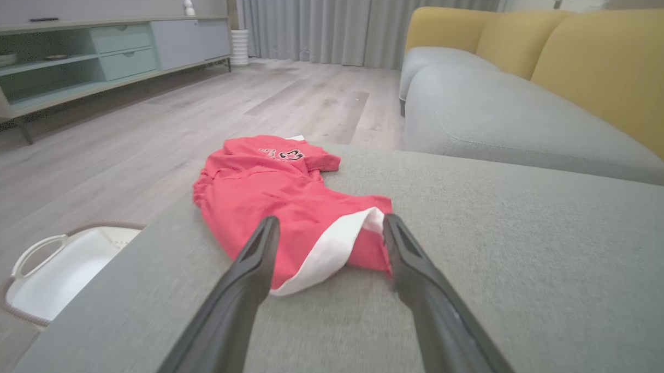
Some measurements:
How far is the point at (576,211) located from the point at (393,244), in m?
0.346
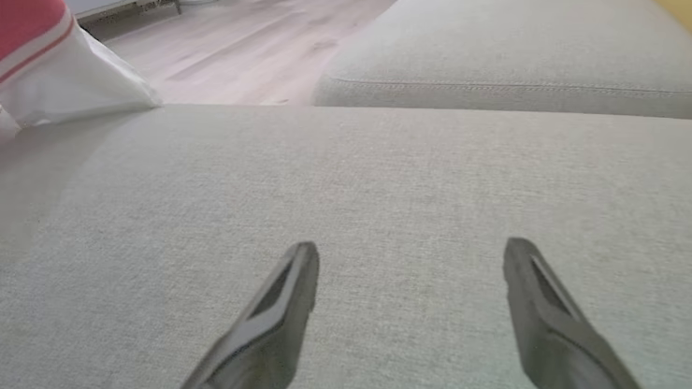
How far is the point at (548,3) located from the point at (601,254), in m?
0.701
